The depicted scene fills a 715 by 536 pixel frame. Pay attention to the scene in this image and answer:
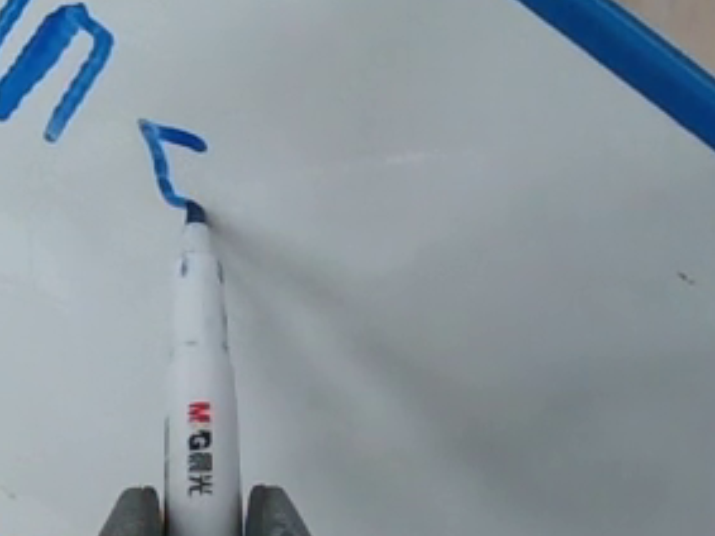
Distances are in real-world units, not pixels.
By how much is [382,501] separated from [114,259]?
0.067m

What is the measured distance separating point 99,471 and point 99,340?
0.133 feet

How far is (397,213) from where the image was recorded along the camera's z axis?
0.169 metres

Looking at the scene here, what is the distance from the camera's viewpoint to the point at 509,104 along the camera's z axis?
5.98 inches

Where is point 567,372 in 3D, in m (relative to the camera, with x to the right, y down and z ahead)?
(0.032, 0.016, 0.171)

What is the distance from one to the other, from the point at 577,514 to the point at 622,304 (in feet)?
0.143

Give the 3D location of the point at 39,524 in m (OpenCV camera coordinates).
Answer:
(-0.079, 0.064, 0.262)

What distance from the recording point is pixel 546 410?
0.579ft

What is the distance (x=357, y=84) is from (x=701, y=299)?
5.6 cm

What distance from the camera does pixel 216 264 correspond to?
171mm

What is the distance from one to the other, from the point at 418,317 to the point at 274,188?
3.1 cm

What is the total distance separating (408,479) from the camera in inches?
7.81

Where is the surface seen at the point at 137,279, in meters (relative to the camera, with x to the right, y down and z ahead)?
(-0.041, 0.002, 0.201)

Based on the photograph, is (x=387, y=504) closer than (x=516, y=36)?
No

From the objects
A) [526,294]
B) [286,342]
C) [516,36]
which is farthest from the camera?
[286,342]

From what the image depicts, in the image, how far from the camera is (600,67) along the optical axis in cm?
14.4

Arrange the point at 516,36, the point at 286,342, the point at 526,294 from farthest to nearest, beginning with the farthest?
the point at 286,342
the point at 526,294
the point at 516,36

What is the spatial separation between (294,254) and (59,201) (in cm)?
4.8

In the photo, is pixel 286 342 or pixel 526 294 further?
pixel 286 342

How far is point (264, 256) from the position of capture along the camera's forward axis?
184mm

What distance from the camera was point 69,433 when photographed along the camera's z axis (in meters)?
0.236

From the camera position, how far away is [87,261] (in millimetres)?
204
